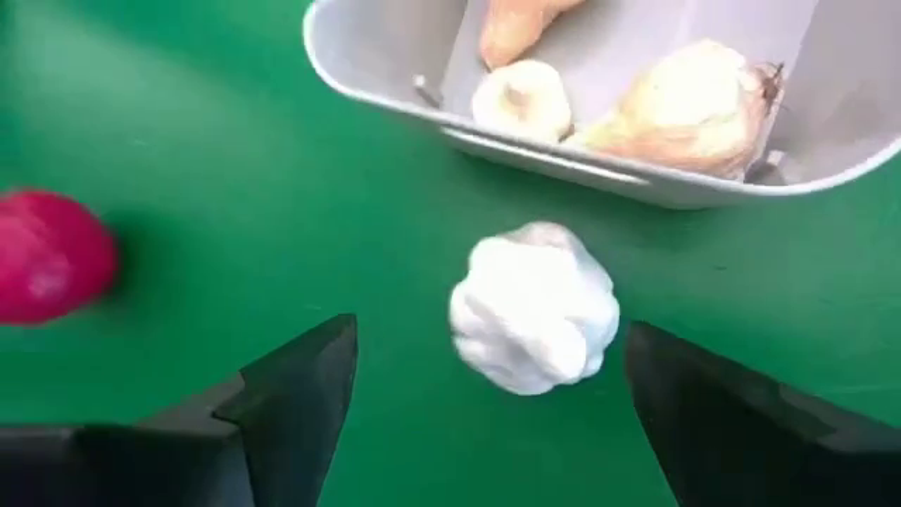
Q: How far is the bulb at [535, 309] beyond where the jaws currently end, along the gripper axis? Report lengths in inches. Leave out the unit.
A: 1.0
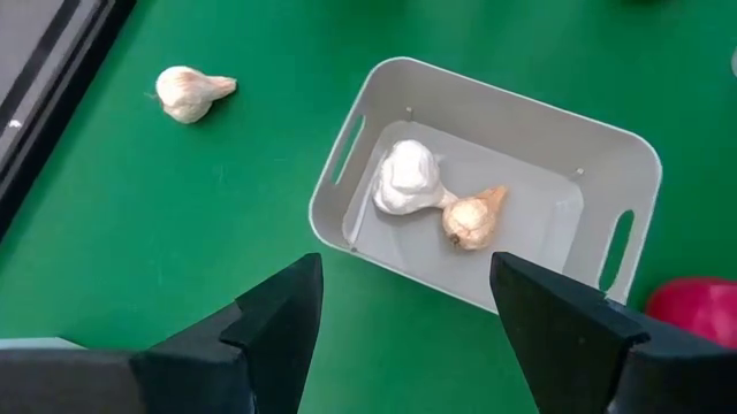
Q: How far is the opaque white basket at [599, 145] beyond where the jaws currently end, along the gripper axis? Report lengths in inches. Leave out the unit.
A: 6.2
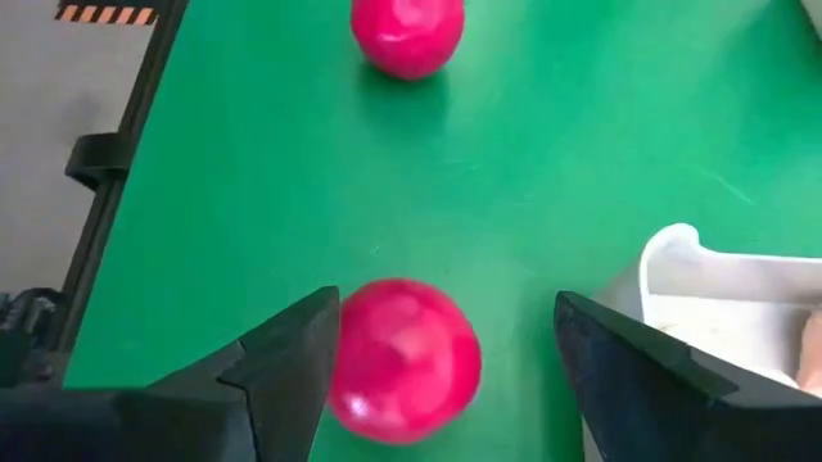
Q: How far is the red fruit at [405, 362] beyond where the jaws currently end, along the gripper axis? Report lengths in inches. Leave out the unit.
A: 1.1
